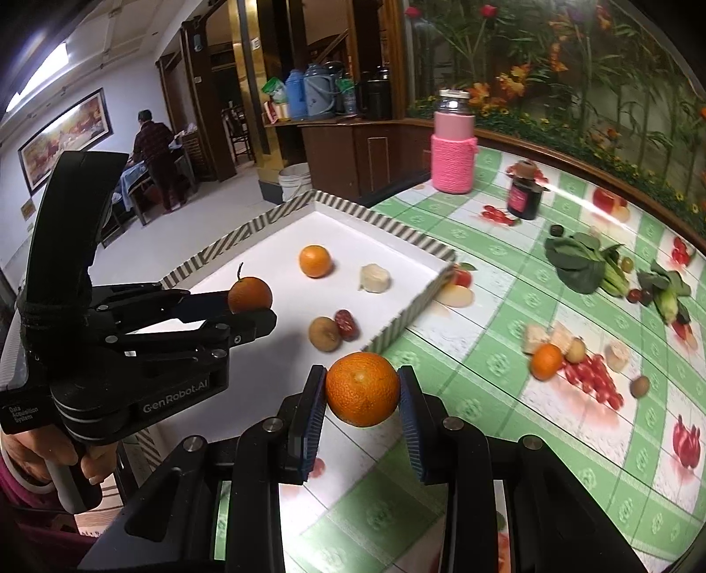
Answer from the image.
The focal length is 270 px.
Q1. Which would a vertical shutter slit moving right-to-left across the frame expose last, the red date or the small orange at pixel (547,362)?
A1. the red date

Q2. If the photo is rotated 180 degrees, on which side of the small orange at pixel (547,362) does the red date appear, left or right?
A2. right

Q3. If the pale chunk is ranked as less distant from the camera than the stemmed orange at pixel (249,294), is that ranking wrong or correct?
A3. wrong

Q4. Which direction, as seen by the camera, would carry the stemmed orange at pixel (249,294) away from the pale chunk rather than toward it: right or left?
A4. left

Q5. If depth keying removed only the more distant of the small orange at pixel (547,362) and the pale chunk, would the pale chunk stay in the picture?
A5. no

